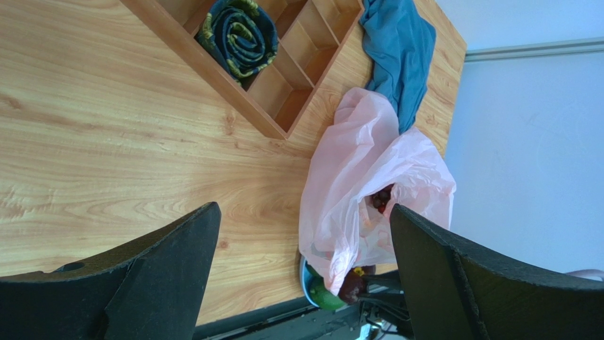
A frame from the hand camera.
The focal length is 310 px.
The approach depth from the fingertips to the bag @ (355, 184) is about 17.1 centimetres.
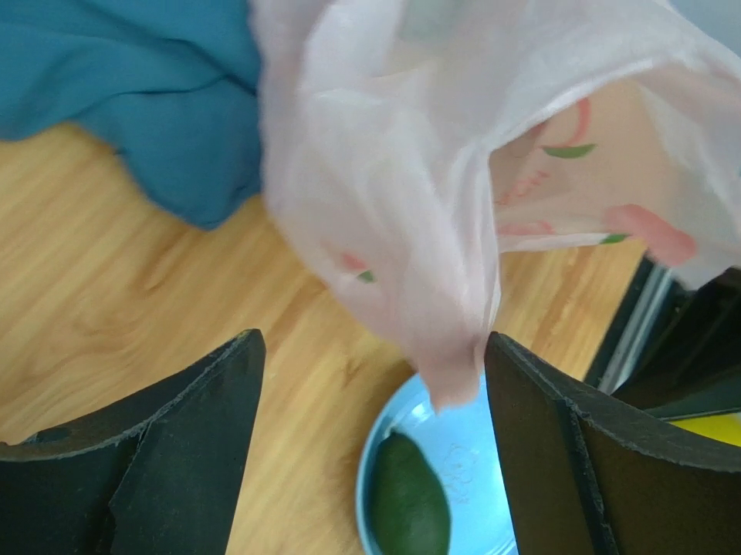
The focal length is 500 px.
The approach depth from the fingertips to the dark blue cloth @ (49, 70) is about 20.3 centimetres.
